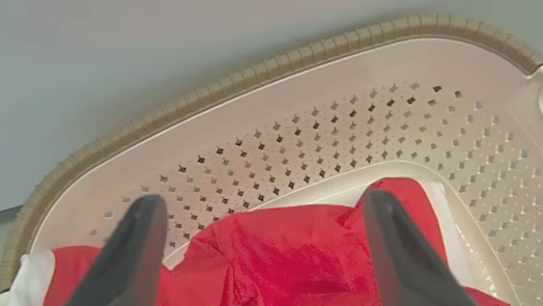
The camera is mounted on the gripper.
**Question:** Say whether point (335, 38) sits closer to the lens than point (179, 215) does.
**Answer:** yes

**Question:** Between point (335, 38) and point (329, 172), how far is it? Round it.
**Answer:** 10 cm

**Question:** In terms of distance to the camera, which is greater: point (52, 196) or point (291, 142)?
**Answer:** point (291, 142)

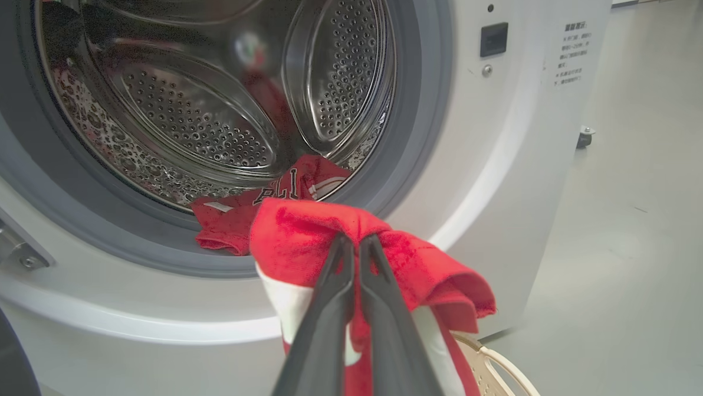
**Question:** Say whether point (481, 262) sits closer to the lens than point (134, 281) does.
**Answer:** no

**Question:** Between point (115, 238) and the clothes seen at (234, 216), how far is it? Round it.
**Answer:** 10 cm

**Question:** In terms of distance to the camera, which is greater: point (115, 238) or point (236, 227)?
**Answer:** point (236, 227)

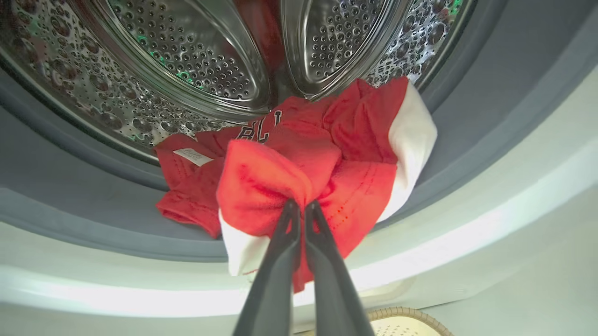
**Question:** Say whether point (266, 36) sits closer to the lens than point (133, 173) does.
**Answer:** no

**Question:** Between point (133, 173) and point (214, 242), how far is it? Round it.
**Answer:** 8 cm

**Question:** In terms of distance to the camera, which is greater: point (168, 174) or point (181, 220)?
**Answer:** point (168, 174)

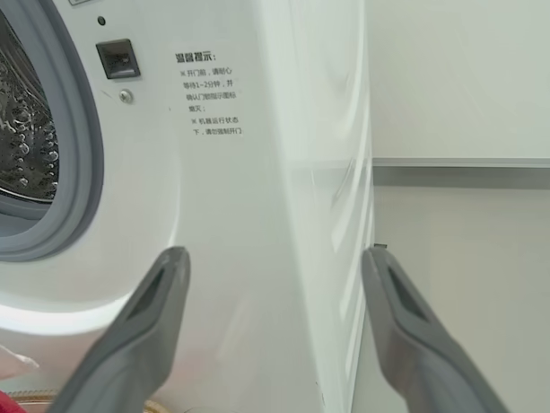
**Question:** Say whether the grey gasket seen at (78, 168) sits closer to the lens than point (367, 228) does.
**Answer:** yes

**Question:** Between the grey gasket seen at (78, 168) and point (533, 78), how far is it? Round it.
**Answer:** 70 cm

**Question:** In terms of distance to the camera, which is greater: point (97, 70) or point (533, 78)?
**Answer:** point (533, 78)

